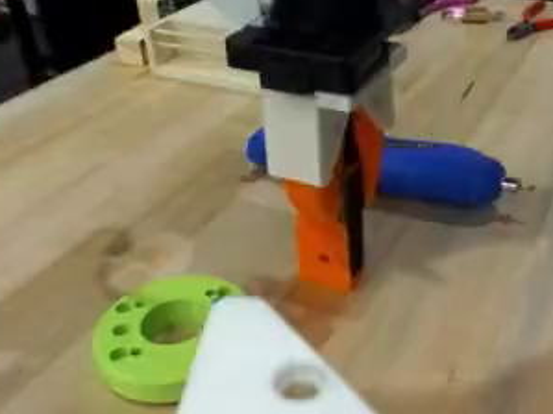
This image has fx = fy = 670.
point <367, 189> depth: 40.1 cm
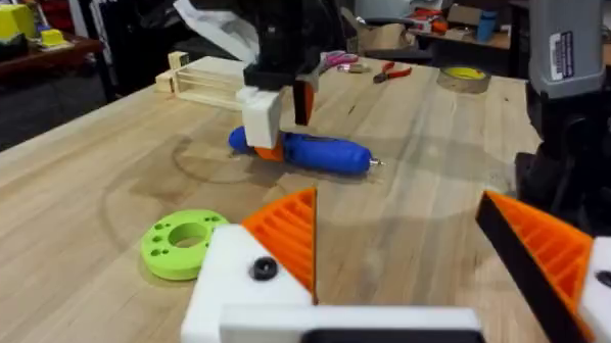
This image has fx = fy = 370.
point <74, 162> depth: 52.5 cm
